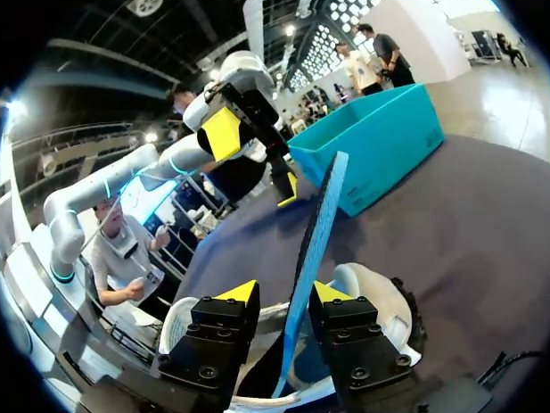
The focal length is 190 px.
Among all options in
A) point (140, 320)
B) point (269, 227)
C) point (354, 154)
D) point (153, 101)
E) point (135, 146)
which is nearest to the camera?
point (354, 154)

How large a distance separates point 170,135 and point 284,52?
5.539m

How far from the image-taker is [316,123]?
1.929 feet

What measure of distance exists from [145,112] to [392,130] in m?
7.159

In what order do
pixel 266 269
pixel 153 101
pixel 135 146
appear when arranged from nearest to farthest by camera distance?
pixel 266 269 < pixel 153 101 < pixel 135 146

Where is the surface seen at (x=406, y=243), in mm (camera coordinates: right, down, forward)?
(172, 47, 200)

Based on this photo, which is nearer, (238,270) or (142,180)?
(238,270)

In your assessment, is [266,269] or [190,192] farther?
[190,192]

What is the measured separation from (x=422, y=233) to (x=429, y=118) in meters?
0.256

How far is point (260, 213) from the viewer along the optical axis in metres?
0.665

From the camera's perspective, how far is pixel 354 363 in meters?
0.044

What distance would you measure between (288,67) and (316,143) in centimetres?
762.1

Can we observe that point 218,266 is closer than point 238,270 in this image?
No

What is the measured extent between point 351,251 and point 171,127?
7.557 m

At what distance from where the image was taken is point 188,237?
3.397 metres

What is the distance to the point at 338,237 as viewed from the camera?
30.5 centimetres

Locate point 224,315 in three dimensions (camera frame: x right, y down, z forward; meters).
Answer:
(-0.024, 0.049, 0.072)

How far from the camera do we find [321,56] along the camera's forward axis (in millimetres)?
5337

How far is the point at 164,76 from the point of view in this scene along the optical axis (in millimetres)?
4062

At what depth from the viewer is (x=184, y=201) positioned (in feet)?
14.080

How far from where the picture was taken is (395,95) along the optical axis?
330 millimetres

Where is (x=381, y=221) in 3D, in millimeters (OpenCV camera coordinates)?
(167, 23, 262)

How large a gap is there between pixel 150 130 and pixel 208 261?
7.214 m
